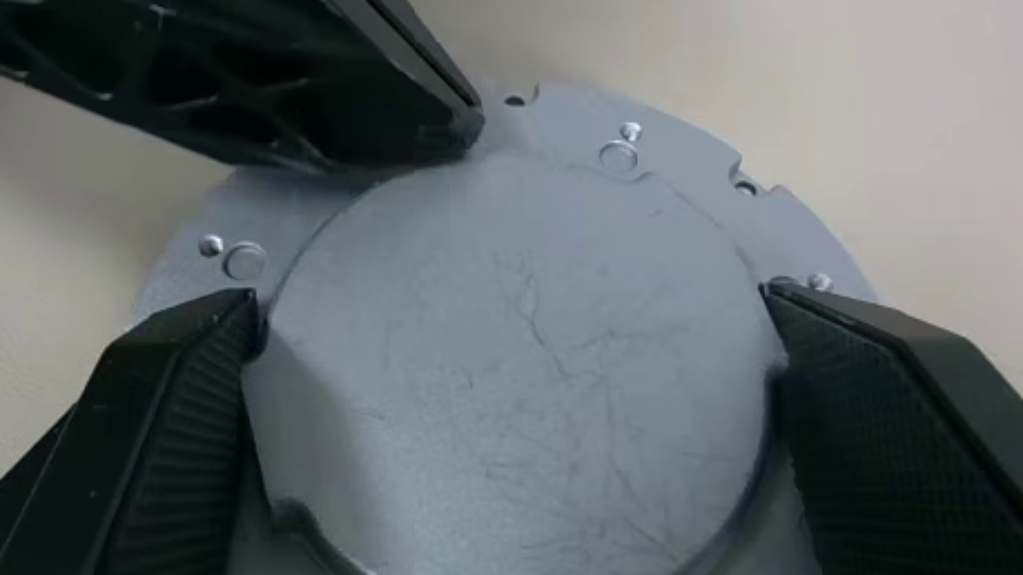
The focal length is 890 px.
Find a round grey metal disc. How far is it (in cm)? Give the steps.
Location: (507, 388)
Endpoints: (269, 349), (758, 450)
Span in the image = √((758 - 269)² + (450 - 349)²) = 499 px
Physical span ≈ 5.0 cm
Depth = focal length · physical span / span in the image = 890 · 5.0 / 499 = 8.9 cm
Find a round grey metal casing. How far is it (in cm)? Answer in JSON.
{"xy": [520, 511], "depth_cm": 8.4}
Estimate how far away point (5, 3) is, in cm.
8.8
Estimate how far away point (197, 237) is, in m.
0.105
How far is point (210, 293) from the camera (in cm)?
10.0
